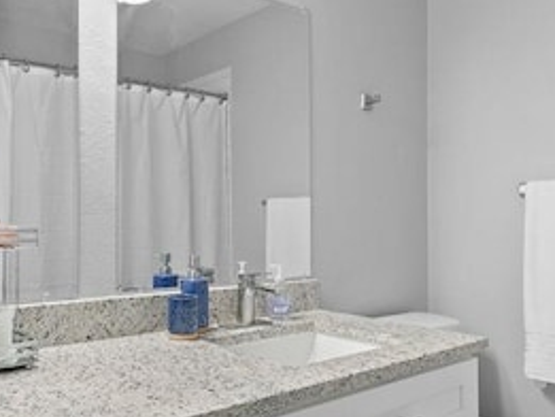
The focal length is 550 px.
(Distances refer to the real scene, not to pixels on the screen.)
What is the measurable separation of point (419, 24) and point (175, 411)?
2.19m

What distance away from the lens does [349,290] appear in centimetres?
216

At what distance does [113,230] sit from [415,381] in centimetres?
82

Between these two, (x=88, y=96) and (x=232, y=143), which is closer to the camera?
(x=88, y=96)

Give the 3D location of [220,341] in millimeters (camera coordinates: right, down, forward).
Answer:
(-158, 342, 1395)

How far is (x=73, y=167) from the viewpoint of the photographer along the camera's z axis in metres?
1.34

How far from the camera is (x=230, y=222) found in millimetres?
1739

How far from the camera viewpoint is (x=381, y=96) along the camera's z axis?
2326 millimetres

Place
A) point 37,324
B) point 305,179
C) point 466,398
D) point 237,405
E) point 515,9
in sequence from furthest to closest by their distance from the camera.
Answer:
point 515,9, point 305,179, point 466,398, point 37,324, point 237,405

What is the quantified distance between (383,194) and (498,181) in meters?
0.44

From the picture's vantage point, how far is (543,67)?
2.30 meters

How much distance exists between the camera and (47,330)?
1211 millimetres

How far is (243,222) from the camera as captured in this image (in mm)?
1777

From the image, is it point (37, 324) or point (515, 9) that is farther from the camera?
point (515, 9)

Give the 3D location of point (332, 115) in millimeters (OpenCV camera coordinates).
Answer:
(177, -338, 2120)

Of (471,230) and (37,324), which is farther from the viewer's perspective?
(471,230)

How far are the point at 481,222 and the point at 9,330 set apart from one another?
1.95m

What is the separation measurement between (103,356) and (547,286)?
1.65 metres

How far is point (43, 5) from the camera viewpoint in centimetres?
131

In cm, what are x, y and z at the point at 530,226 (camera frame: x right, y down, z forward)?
(87, 7, 221)

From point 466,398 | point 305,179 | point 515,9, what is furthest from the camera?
point 515,9

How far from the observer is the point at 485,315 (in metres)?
2.40

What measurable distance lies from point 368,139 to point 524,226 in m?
0.65
